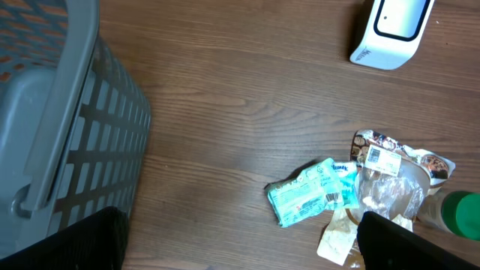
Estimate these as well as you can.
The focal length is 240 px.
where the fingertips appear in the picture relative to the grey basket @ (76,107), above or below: below
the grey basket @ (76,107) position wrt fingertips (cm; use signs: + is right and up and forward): -10.6, 2.0, 7.7
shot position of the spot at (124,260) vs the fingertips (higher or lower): lower
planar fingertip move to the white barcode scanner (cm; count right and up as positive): 23.1, 2.8
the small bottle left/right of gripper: right
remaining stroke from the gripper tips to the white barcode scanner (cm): 33.4
